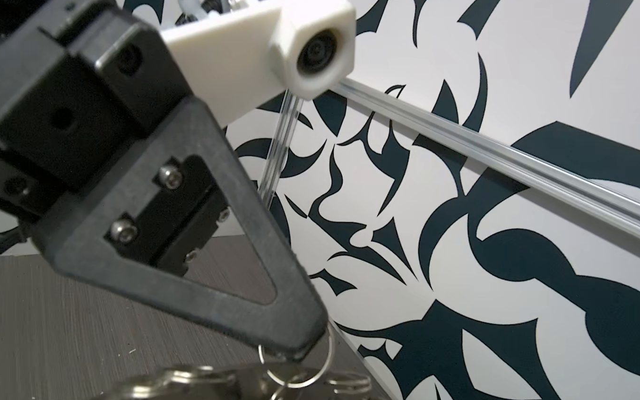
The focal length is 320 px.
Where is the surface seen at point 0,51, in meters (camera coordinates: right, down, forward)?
(-0.082, -0.036, 0.076)

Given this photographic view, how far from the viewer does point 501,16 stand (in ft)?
1.603

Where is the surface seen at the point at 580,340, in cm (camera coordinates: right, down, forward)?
(31.9, 16.5, 41.4)

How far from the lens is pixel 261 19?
0.402ft

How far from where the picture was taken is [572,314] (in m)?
0.422

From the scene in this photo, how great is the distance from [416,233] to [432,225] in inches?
1.27

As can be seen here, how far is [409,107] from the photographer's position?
0.553m

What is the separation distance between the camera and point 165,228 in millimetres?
102

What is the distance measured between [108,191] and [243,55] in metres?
0.070

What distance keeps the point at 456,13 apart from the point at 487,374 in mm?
511

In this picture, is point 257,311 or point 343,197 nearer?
point 257,311

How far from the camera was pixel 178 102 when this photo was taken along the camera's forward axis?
0.335 ft

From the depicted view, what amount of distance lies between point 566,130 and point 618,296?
19.1 cm

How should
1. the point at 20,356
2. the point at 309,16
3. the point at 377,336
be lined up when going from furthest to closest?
the point at 377,336 > the point at 20,356 > the point at 309,16

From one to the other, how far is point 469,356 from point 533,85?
371 millimetres

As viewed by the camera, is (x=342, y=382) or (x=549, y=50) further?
(x=549, y=50)

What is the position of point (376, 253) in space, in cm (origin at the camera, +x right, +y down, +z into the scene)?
(10.4, 10.0, 62.6)

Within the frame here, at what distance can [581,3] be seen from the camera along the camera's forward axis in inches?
16.91

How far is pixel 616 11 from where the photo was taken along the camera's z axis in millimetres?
409

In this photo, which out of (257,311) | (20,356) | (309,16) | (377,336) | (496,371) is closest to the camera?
(257,311)

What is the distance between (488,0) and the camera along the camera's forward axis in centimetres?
50.0

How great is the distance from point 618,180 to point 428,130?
0.741 ft

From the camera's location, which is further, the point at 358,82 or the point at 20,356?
the point at 358,82
